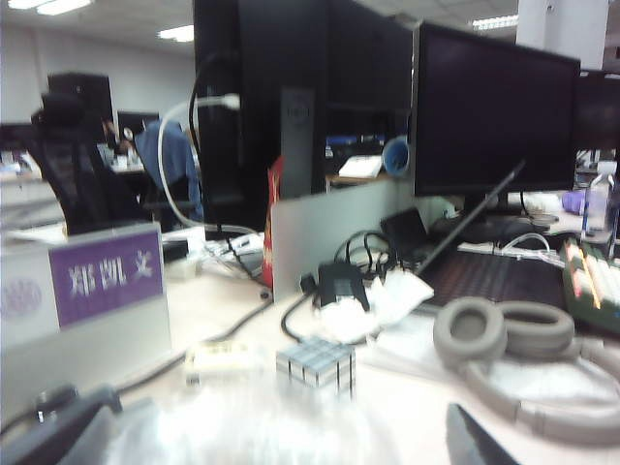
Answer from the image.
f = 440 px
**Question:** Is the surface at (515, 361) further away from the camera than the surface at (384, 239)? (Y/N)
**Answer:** N

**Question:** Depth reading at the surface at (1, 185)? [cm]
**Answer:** Approximately 308.4 cm.

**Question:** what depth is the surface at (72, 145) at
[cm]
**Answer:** I'd say 190.5 cm.

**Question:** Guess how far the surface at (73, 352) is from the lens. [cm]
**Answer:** 44.0 cm or so.

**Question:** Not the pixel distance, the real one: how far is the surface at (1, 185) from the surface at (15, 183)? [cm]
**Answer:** Best guess: 8.8 cm.

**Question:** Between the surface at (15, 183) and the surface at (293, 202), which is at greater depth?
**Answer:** Farther: the surface at (15, 183)

